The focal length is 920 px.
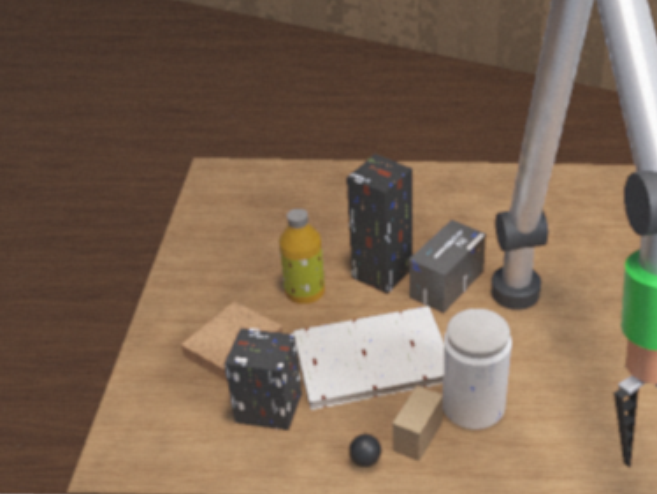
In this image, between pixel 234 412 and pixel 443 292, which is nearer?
pixel 234 412

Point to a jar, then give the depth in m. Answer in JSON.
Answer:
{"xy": [475, 368], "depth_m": 1.145}

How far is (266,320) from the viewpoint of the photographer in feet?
4.511

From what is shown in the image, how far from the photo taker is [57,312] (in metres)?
2.816

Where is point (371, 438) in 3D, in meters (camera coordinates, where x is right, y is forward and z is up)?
(0.055, 1.174, -0.243)

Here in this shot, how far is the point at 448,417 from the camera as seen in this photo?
4.048 ft

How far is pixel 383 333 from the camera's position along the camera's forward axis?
1353 mm

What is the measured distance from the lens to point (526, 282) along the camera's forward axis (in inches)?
54.30

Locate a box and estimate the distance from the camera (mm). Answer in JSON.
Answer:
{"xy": [447, 266], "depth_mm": 1363}

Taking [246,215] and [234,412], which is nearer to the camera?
[234,412]

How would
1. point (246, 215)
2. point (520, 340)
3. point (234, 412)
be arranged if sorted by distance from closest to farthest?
1. point (234, 412)
2. point (520, 340)
3. point (246, 215)

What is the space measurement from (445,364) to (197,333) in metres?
0.383

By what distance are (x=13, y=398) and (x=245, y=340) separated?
1.556 metres

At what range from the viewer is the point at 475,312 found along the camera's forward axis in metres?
1.185

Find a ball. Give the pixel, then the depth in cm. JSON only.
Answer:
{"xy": [364, 450], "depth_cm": 116.4}

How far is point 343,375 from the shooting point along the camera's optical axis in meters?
1.294

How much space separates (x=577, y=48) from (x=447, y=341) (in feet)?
1.298

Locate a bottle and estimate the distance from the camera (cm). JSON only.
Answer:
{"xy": [301, 259], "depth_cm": 137.9}

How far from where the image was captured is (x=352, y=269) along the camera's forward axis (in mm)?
1461

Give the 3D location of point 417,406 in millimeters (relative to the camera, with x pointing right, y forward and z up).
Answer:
(114, 1186, -206)

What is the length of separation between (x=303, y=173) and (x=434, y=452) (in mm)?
677
